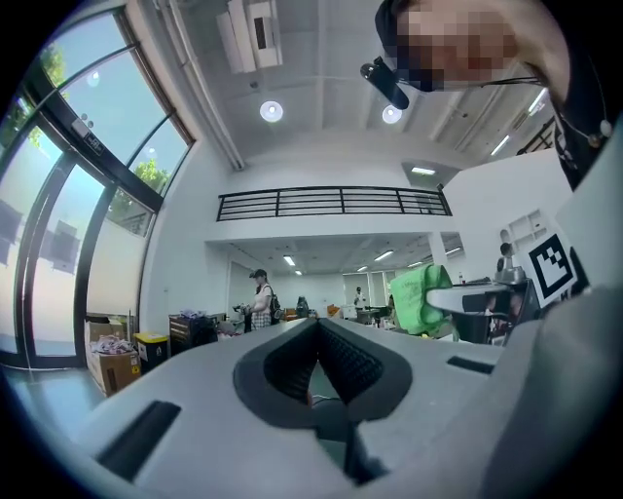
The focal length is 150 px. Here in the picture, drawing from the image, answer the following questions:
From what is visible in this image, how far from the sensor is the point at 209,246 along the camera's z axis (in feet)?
9.685

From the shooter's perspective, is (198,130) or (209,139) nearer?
(198,130)

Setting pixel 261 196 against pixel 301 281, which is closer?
pixel 261 196

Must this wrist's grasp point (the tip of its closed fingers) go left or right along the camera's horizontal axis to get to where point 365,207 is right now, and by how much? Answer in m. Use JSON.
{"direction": "right", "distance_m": 1.197}

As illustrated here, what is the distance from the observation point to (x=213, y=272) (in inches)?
119.76

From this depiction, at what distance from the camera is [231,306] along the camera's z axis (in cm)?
358.4

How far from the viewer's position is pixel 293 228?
2.875 meters

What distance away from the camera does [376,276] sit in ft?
20.166

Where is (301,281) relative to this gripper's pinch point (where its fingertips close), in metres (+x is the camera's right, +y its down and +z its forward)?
(-0.542, 1.417, 6.135)

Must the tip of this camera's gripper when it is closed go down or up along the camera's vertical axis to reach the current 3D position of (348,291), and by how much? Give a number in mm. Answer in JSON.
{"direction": "down", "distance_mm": 1868}

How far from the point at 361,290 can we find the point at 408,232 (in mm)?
3898

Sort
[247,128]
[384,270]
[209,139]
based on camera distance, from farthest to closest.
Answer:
1. [384,270]
2. [247,128]
3. [209,139]

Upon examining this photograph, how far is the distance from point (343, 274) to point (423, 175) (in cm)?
513.1

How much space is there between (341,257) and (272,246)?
7.906ft

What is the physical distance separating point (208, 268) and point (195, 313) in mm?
1461

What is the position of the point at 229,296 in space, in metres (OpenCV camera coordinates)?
(-2.300, 1.351, 3.571)

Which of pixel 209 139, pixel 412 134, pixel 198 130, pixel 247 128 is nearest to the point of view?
pixel 198 130

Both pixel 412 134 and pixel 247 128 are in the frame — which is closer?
pixel 247 128

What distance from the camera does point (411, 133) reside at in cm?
378.9

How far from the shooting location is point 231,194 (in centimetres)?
330.4

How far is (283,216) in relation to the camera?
295.5 centimetres

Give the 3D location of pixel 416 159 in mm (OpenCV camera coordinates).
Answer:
(3308, -2844, 3745)

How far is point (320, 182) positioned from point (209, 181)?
268.9cm

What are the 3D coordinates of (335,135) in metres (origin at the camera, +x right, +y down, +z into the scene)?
(0.676, -3.470, 3.899)

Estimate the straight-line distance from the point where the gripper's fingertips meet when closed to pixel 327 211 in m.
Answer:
3.242

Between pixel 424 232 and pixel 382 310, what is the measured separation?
3.735 m

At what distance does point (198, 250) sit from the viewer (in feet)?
8.476
